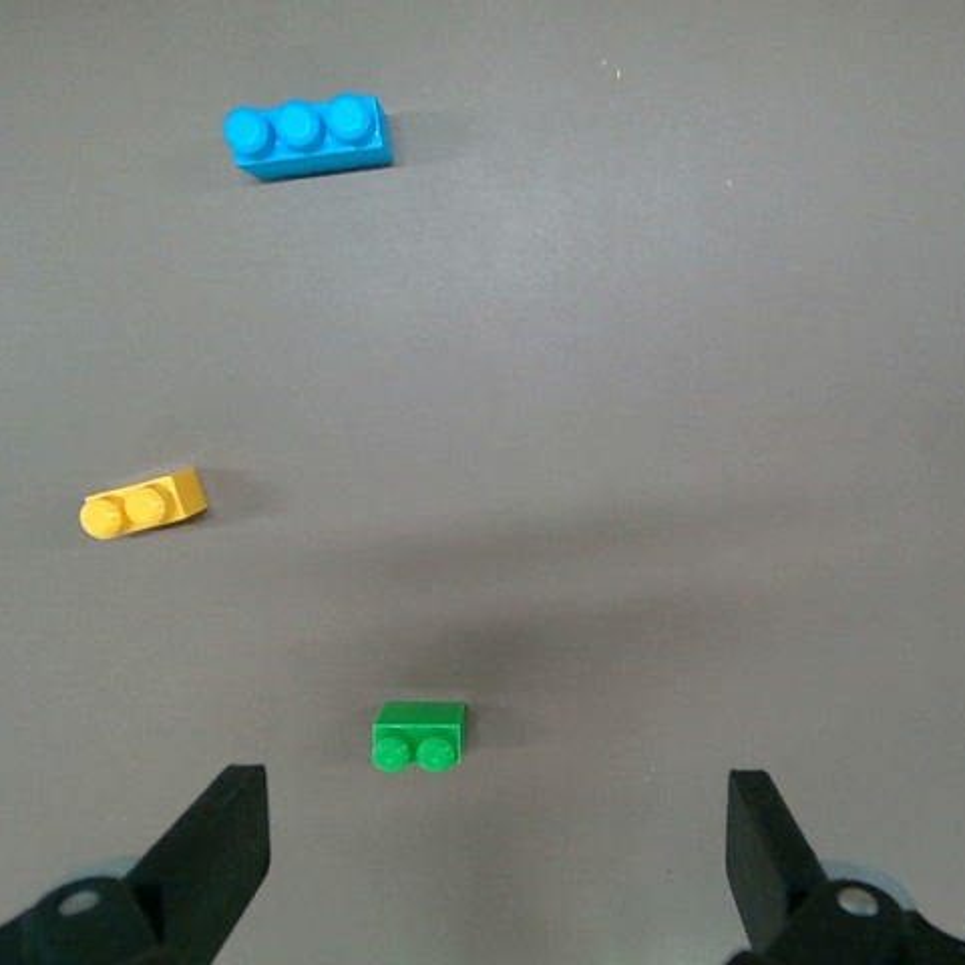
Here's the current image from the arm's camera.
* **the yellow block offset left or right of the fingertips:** 9.8 inches left
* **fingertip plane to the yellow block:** 14.0 inches
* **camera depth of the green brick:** 21.8 inches
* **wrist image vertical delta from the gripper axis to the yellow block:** 0.9 inches up
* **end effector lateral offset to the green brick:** 3.3 inches left
